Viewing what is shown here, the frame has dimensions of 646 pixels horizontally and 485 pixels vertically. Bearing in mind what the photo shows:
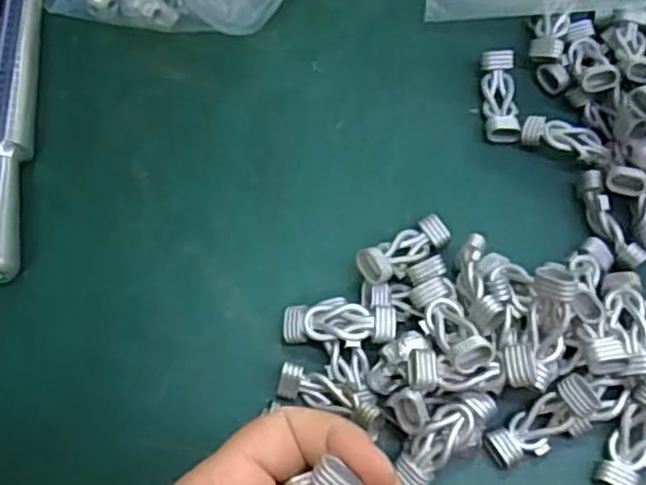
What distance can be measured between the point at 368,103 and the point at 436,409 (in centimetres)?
14.8

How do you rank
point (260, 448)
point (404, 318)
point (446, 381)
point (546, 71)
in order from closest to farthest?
point (260, 448), point (446, 381), point (404, 318), point (546, 71)

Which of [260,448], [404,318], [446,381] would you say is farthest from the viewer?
[404,318]

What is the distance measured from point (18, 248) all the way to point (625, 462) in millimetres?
263

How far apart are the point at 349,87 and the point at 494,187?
8.4cm

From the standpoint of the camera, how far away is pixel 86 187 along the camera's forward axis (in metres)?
0.312

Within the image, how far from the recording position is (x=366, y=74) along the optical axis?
337 mm

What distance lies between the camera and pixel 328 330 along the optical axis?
0.911 feet

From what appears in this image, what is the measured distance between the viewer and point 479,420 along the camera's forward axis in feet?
0.847

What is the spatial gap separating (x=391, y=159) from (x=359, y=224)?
37 mm

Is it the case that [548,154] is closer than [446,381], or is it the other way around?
[446,381]

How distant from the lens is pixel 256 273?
299mm

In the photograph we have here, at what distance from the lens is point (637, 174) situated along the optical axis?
28.9cm

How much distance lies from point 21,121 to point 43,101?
2.0 centimetres

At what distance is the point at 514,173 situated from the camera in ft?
1.036

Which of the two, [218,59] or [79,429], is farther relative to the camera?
[218,59]

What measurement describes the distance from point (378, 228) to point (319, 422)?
0.364ft

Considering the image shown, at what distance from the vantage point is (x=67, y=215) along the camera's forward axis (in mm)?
306

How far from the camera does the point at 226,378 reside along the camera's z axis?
283mm

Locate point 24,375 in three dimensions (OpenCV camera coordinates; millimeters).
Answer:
(-125, 56, 282)

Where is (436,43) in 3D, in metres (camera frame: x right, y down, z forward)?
(0.056, -0.099, 0.342)

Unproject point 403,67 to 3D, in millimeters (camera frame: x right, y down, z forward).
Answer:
(39, -86, 337)

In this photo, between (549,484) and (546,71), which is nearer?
(549,484)
